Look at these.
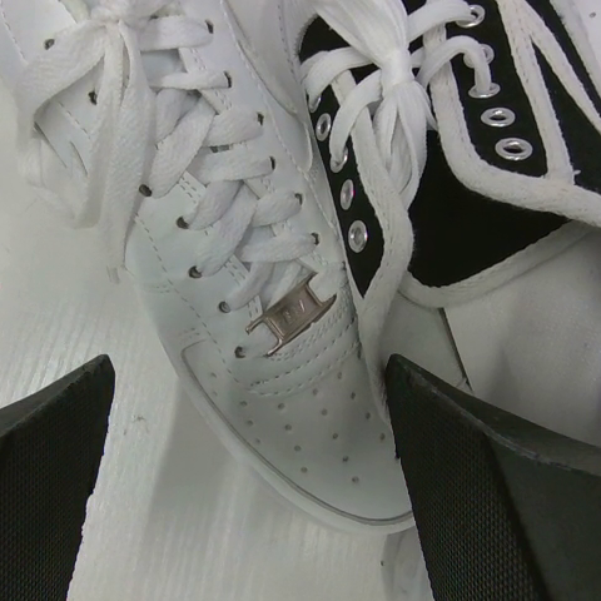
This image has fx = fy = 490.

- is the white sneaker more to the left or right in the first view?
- left
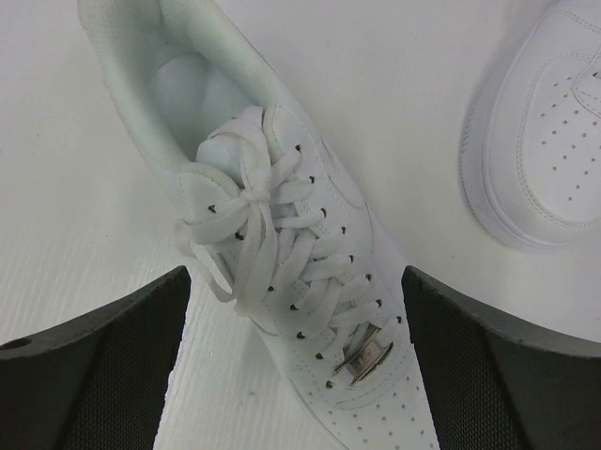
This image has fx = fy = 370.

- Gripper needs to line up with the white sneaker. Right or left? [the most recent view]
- right
